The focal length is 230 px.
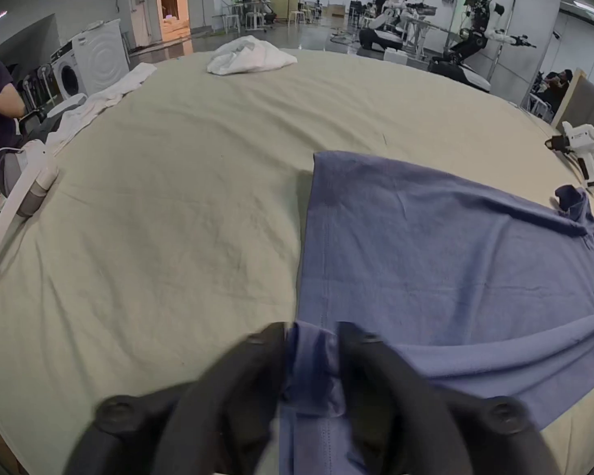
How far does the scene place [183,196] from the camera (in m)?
0.22

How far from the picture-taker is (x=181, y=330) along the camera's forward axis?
15.1 cm

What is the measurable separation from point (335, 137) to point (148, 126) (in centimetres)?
31.6

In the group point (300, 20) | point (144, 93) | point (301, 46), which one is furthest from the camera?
point (300, 20)

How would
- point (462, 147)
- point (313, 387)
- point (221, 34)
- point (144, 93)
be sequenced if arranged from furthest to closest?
point (221, 34)
point (144, 93)
point (462, 147)
point (313, 387)

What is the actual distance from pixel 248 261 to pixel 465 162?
0.33 metres

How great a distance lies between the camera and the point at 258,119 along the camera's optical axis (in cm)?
30.9

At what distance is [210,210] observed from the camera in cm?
21.2

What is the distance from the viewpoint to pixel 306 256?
7.26 inches

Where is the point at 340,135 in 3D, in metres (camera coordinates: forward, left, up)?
(0.287, -0.057, 0.138)

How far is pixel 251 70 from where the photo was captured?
17.93 inches

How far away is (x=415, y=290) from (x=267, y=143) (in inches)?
9.20

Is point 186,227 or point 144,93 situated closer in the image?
point 186,227

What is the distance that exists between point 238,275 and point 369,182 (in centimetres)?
15.4

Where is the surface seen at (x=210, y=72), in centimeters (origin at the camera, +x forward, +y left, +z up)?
(47.1, 23.3, 42.1)

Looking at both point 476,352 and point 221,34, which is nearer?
point 476,352

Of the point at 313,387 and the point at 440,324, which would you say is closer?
the point at 313,387

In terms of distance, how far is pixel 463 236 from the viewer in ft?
0.65

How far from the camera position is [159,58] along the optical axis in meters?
2.82

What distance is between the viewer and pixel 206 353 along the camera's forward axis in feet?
0.47

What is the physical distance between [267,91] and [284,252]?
0.34 m

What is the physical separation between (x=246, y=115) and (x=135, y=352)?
0.33 m

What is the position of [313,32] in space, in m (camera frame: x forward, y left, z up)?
(3.460, -0.265, 4.165)
